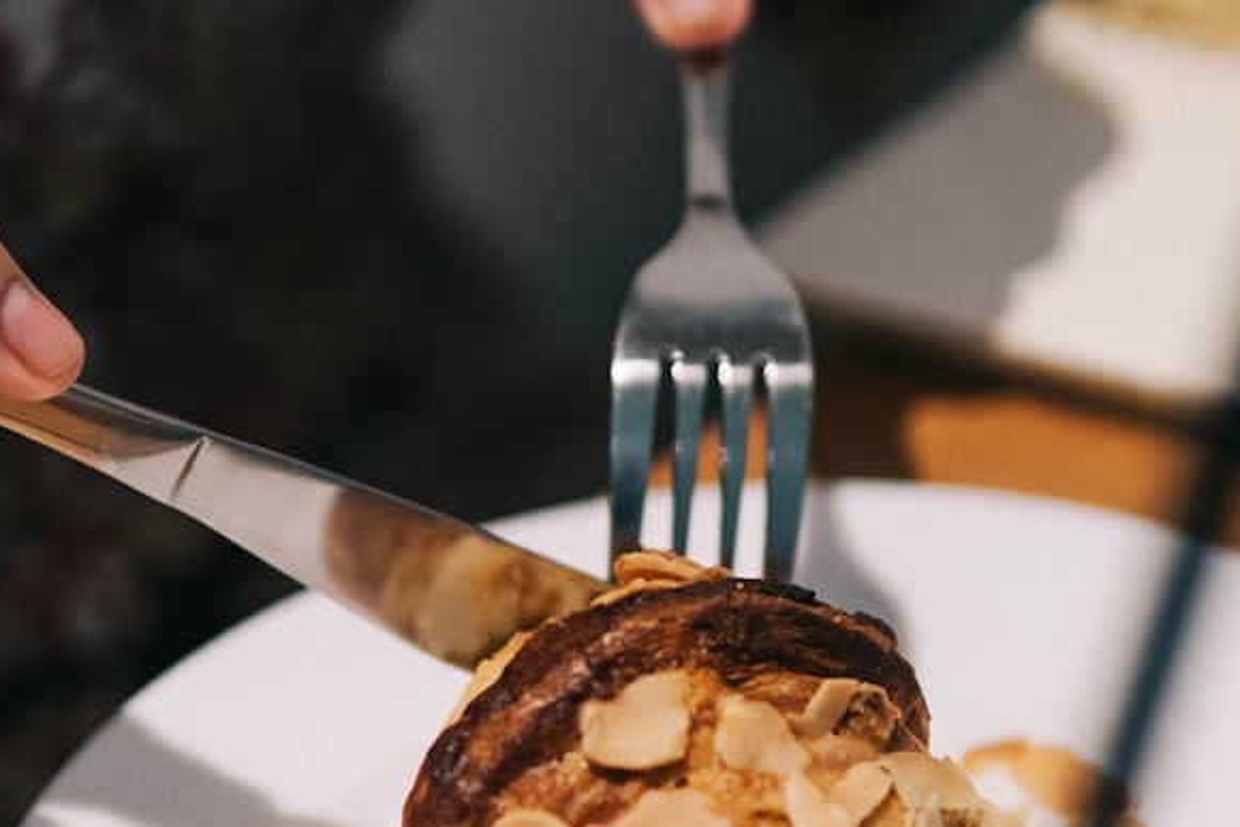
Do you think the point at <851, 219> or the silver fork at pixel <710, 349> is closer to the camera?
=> Going with the silver fork at pixel <710, 349>.
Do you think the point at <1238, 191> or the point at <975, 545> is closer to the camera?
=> Going with the point at <975, 545>.
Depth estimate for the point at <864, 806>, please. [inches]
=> Looks like 18.4 inches.
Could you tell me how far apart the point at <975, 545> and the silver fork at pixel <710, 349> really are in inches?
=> Best guess: 2.0 inches.
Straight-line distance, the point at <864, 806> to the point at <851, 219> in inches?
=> Estimated: 9.8 inches.
